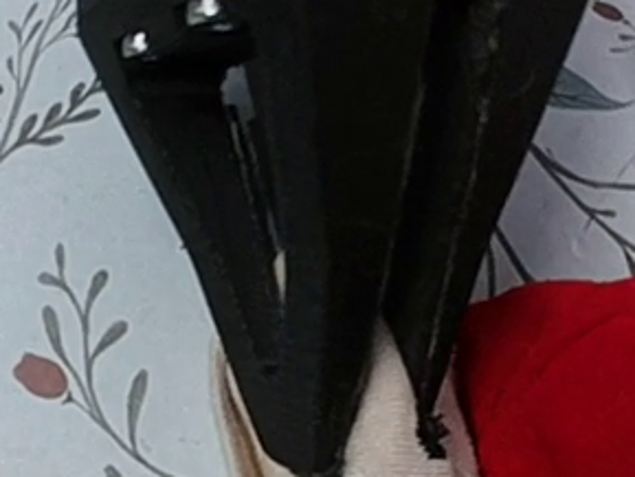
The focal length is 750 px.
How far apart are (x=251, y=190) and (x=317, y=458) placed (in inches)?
1.61

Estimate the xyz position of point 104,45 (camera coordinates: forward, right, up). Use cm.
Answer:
(10.6, -3.2, 2.8)

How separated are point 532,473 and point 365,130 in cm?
6.1

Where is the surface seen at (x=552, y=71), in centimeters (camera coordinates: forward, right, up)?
(9.4, 3.1, 2.2)

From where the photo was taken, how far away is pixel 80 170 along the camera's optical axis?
14.2 cm

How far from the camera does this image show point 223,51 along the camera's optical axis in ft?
0.326

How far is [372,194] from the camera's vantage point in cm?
8.2

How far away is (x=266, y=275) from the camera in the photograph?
0.109 metres

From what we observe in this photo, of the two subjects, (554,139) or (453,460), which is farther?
(554,139)

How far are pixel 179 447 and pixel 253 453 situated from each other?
15 mm

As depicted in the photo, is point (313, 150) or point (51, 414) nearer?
point (313, 150)

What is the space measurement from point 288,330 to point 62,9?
106 mm

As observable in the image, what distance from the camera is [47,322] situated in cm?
12.9

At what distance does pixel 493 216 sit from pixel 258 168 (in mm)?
37

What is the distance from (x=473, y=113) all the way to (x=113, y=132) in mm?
82

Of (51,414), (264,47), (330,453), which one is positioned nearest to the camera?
(264,47)

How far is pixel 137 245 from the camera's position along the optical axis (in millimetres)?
136

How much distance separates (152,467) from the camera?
120 millimetres

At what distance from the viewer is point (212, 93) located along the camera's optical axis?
11.3 cm

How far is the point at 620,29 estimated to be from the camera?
0.163 m

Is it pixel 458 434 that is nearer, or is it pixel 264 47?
pixel 264 47

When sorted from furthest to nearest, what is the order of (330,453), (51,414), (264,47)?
(51,414)
(330,453)
(264,47)

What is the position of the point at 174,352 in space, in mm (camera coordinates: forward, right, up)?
(128, -25, -20)
